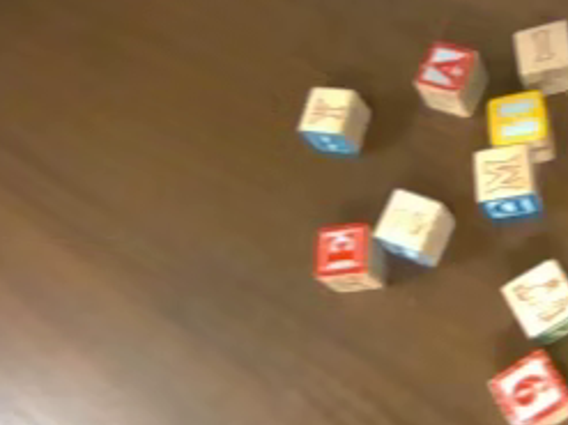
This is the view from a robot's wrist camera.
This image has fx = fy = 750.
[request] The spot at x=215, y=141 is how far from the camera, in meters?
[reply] 0.533 m
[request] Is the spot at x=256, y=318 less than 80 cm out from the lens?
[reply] Yes
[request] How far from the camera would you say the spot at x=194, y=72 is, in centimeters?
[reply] 56.7 cm
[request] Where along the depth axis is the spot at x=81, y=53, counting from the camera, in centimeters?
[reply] 63.3 cm
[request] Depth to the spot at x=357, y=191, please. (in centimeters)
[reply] 46.4 cm
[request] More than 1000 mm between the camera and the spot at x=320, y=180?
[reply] No
